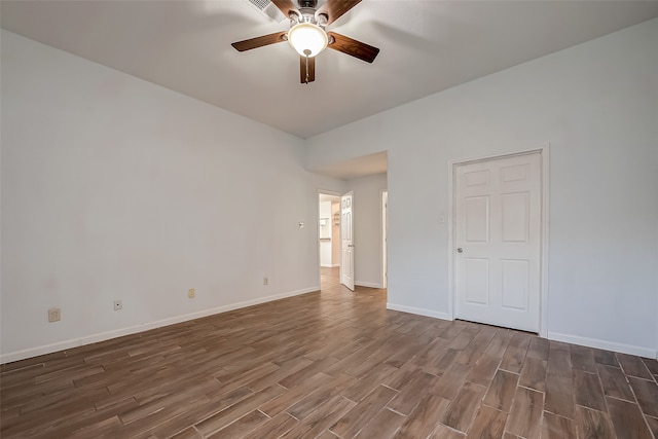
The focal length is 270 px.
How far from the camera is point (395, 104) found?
159 inches

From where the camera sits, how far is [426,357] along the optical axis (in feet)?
8.46

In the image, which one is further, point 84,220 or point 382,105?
point 382,105

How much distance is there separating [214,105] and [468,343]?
4494 mm

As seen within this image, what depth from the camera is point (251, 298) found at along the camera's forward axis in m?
4.45

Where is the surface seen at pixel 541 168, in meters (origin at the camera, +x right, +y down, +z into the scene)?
(2.36, -0.57, 3.06)

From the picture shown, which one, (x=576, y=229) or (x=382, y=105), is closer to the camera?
(x=576, y=229)

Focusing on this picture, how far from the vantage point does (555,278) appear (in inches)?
115

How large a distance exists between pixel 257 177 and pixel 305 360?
3.08 metres

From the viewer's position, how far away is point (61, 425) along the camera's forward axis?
5.60 feet

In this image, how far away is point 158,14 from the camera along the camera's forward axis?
2.37m

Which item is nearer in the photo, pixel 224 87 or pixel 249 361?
pixel 249 361

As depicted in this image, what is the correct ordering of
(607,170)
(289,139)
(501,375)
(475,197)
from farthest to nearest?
(289,139) > (475,197) > (607,170) > (501,375)

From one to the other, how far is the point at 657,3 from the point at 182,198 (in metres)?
5.17

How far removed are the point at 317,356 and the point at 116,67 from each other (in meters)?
3.84

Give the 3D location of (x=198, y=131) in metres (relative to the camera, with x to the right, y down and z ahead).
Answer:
(-1.84, -1.25, 3.90)

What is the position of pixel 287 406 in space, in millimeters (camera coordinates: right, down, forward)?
(-283, 1270, 1866)

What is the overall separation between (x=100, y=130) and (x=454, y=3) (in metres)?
3.77

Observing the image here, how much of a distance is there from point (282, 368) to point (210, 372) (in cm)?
60

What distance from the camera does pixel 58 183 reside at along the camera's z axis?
2.81m

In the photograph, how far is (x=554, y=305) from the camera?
2.94m

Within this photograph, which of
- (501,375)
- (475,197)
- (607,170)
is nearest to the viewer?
(501,375)

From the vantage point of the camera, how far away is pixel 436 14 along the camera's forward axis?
2373 millimetres
